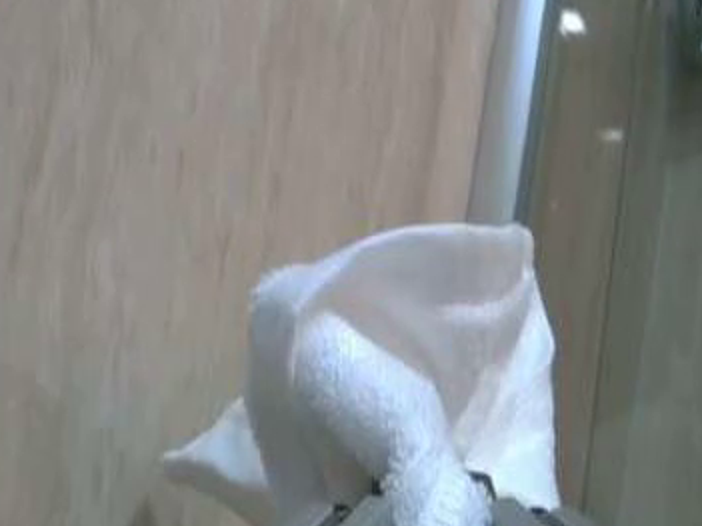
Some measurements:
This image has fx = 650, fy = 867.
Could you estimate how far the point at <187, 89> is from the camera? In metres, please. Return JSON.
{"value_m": 0.307}
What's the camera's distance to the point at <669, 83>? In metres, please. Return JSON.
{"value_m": 0.503}
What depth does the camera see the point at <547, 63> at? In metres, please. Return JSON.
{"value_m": 0.547}
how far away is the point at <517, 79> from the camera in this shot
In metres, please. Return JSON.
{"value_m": 0.545}
